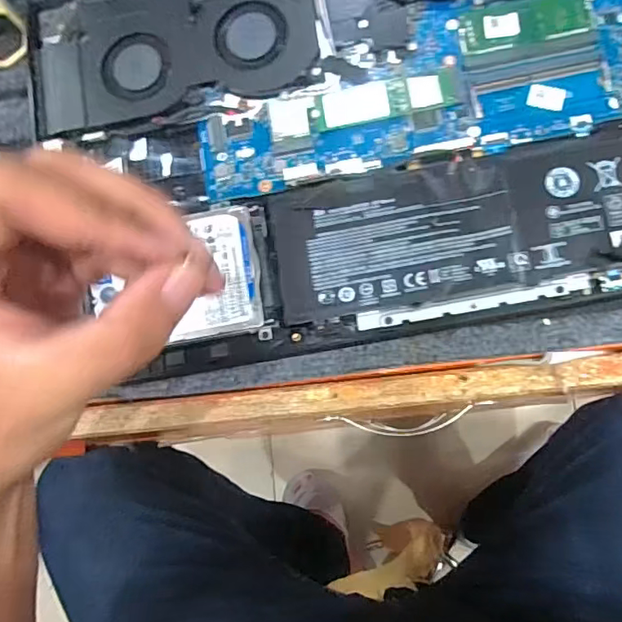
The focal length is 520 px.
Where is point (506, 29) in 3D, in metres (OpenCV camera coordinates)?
(0.111, -0.155, 0.298)

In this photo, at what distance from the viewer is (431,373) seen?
11.27 inches

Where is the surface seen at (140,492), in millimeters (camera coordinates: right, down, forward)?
(-166, 182, 515)

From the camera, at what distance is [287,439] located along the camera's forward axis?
105.5cm

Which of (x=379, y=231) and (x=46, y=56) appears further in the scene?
(x=46, y=56)

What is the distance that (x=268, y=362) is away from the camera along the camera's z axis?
0.986 ft

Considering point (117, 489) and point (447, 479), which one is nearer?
point (117, 489)

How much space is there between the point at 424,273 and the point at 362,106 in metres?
0.104

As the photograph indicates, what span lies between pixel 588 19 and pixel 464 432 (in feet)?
2.717

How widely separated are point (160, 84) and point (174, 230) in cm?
19.8

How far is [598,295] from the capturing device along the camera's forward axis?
0.866ft

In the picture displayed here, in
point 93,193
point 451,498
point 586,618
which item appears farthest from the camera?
point 451,498

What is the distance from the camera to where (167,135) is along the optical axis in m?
0.325

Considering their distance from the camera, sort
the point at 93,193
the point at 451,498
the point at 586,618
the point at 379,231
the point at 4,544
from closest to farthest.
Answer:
the point at 93,193
the point at 4,544
the point at 379,231
the point at 586,618
the point at 451,498

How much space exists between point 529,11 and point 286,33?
137 mm

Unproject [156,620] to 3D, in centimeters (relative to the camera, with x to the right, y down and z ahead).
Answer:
(-13.7, 27.9, 45.2)

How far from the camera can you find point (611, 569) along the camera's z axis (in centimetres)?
41.4

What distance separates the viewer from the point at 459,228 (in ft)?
0.899

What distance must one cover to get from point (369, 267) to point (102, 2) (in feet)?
0.766

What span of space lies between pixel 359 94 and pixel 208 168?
0.314 feet

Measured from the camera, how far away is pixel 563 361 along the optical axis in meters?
0.272

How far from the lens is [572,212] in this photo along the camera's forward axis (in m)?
0.265

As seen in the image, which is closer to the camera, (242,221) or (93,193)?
(93,193)
